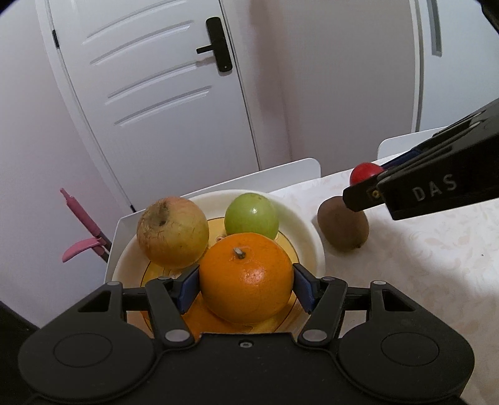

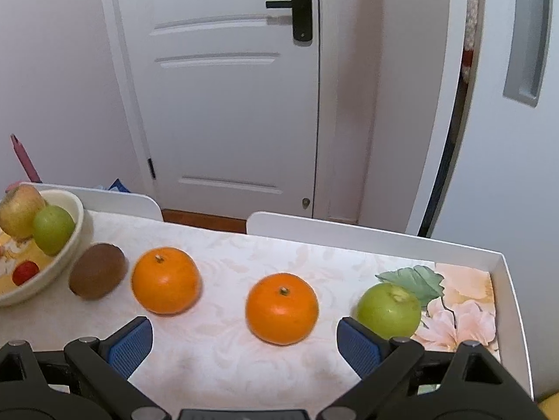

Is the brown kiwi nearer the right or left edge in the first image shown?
right
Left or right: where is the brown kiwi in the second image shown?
left
